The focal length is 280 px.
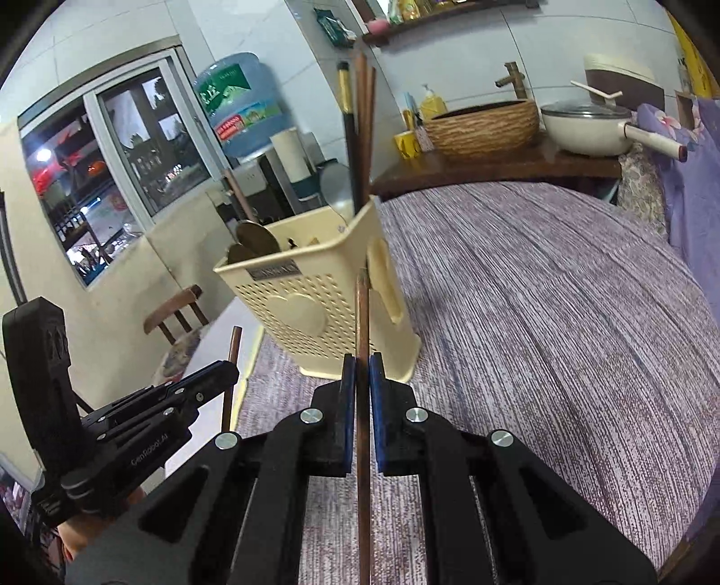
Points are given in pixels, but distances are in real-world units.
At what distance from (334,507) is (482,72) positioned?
1240 mm

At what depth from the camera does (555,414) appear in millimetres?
155

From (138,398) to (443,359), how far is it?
0.847ft

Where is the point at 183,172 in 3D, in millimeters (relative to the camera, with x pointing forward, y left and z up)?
(879, 717, 480)

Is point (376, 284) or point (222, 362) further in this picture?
point (376, 284)

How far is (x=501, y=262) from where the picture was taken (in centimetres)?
31.6

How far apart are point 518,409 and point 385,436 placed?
162 millimetres

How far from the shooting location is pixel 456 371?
0.229 metres

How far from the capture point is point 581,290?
0.741 feet

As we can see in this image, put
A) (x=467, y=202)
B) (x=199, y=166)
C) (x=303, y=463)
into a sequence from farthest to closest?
(x=199, y=166) → (x=467, y=202) → (x=303, y=463)

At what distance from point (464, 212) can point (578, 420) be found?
39.3 centimetres

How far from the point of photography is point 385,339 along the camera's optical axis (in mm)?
211

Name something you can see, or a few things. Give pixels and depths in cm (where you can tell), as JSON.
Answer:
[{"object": "woven basket", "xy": [484, 124], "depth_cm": 56.4}, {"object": "purple striped cloth", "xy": [540, 293], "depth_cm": 25.2}, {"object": "white pan", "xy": [589, 126]}]

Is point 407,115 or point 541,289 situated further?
point 407,115

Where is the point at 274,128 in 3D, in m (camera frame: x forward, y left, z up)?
(0.801, 0.298, 0.559)

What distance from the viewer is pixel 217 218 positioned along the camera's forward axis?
38.03 inches

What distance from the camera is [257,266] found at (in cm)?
19.3

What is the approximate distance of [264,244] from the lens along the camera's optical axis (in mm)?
236
